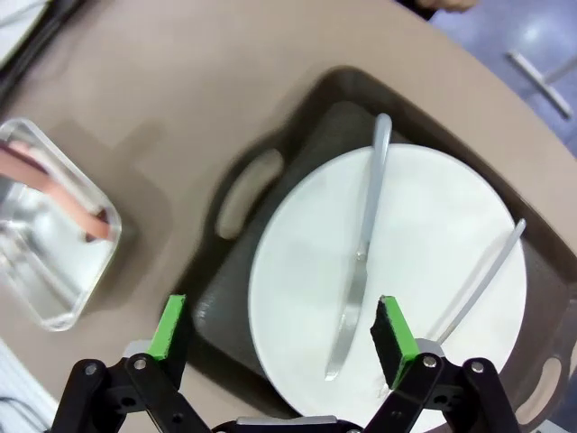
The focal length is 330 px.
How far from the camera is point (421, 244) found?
10.49 inches

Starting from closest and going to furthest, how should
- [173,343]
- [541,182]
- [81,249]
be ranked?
[173,343]
[81,249]
[541,182]

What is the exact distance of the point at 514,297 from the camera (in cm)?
25.9

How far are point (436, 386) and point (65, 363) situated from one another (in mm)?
339

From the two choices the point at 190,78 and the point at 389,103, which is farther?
the point at 190,78

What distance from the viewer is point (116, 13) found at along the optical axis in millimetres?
298

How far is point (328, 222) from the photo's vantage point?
10.25 inches

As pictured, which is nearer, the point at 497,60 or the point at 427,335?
the point at 427,335

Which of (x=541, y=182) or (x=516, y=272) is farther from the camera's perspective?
(x=541, y=182)

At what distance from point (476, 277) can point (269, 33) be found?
1.032 feet

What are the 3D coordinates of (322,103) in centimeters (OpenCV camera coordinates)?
(2.9, -10.7, 28.1)

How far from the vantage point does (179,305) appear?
0.403 ft

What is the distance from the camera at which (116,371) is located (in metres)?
0.090

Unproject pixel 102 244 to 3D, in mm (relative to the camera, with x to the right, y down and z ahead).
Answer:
(-175, 21, 271)

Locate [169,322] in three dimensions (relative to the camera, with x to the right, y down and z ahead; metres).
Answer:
(-0.045, 0.038, 0.113)

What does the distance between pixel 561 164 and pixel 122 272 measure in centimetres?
51.0

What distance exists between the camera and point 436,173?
26.5 cm

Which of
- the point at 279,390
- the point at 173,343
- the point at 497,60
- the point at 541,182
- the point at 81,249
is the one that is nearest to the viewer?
the point at 173,343

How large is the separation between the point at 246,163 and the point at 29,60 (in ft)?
1.123

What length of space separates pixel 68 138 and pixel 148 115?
3.81 inches

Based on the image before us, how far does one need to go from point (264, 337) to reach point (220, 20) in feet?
1.046

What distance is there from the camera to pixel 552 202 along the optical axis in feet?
0.975

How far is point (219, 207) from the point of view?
24.9 cm
